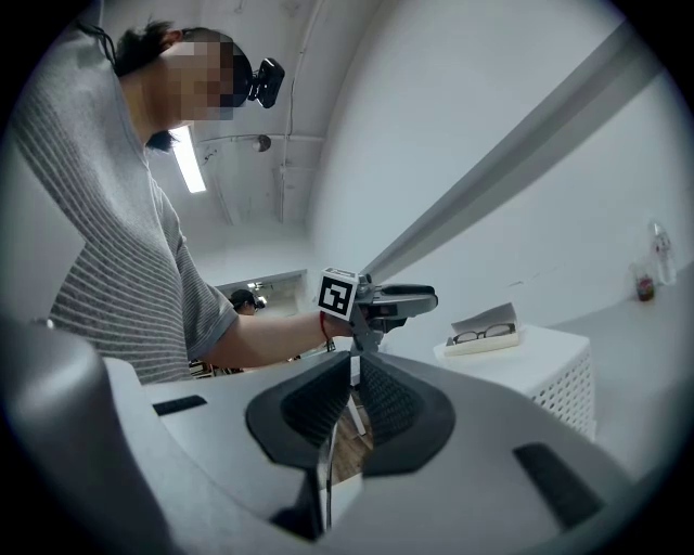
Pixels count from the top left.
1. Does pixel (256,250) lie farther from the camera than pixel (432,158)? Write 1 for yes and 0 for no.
1
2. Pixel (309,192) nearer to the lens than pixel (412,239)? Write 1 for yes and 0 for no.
0
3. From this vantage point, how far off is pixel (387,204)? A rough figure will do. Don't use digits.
One hundred two centimetres.
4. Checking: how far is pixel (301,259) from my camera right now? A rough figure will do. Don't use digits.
Three hundred seventeen centimetres.
